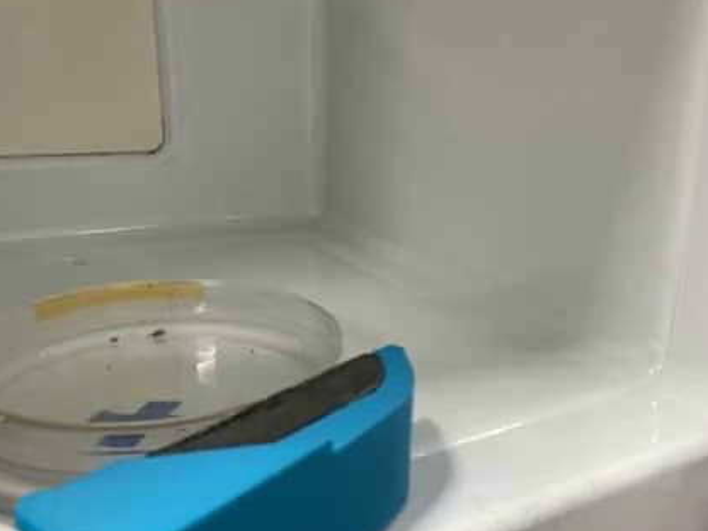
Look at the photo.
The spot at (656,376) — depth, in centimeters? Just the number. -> 21.4
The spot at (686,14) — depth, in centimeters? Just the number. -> 19.7
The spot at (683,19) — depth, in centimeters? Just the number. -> 19.8
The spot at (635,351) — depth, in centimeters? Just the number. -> 22.2
